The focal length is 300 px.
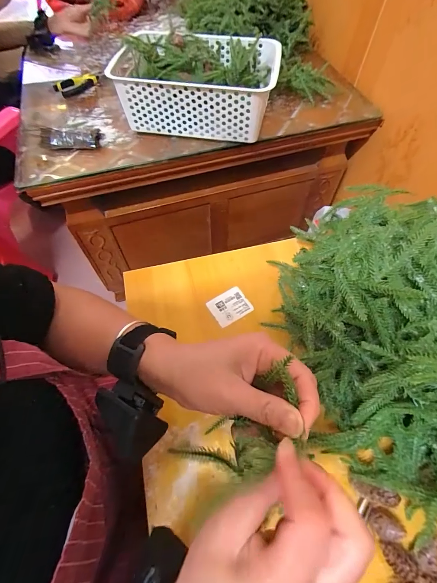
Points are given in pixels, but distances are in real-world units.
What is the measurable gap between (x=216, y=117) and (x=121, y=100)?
0.626ft

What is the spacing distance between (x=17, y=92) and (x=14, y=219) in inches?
23.89

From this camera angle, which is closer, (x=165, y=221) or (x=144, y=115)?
(x=144, y=115)

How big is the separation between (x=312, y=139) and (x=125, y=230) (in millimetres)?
495

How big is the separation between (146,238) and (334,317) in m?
0.579

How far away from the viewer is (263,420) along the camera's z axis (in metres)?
0.197

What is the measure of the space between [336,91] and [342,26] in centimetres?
27.3

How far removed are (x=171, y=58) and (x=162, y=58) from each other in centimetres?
1.7

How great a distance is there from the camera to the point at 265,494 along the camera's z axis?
0.591ft

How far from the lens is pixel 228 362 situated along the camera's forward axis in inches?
8.44

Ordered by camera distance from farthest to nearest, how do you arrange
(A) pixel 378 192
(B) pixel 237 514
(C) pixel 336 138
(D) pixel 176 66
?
(C) pixel 336 138 > (D) pixel 176 66 > (A) pixel 378 192 > (B) pixel 237 514

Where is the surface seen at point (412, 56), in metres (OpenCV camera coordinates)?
(0.388, -0.472, 0.577)

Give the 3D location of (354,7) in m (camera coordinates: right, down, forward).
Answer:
(0.354, -0.740, 0.743)

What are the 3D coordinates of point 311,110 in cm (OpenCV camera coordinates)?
(21.5, -41.9, 67.1)

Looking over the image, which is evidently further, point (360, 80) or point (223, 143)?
point (360, 80)

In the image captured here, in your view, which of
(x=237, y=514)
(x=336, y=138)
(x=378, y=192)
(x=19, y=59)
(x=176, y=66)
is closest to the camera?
(x=237, y=514)

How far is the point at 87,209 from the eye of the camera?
69.1cm

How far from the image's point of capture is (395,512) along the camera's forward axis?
0.338 metres

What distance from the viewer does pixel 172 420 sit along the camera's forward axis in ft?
1.292

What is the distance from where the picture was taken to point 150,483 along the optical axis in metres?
0.352

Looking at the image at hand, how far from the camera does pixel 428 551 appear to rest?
313 mm

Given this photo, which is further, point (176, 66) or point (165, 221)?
point (165, 221)

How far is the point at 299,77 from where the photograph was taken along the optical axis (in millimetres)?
688
